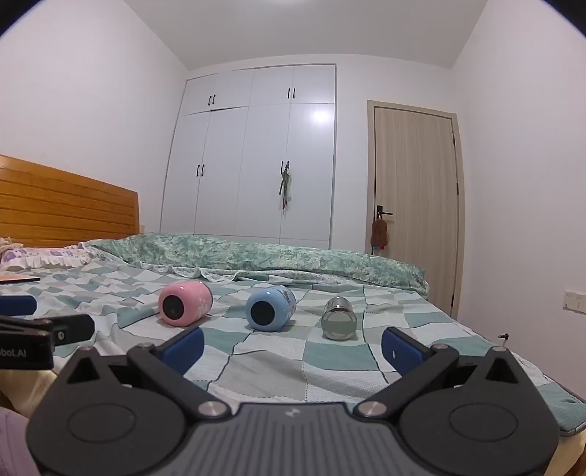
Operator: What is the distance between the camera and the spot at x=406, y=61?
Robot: 2097 mm from the camera.
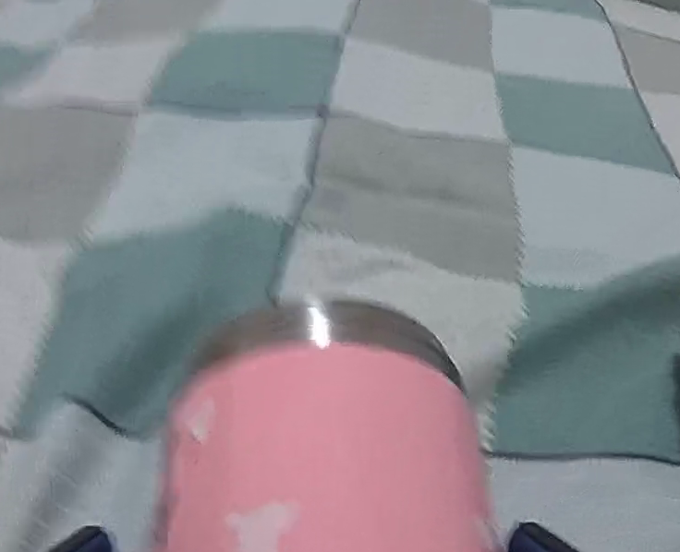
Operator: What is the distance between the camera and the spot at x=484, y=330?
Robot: 246 mm from the camera.
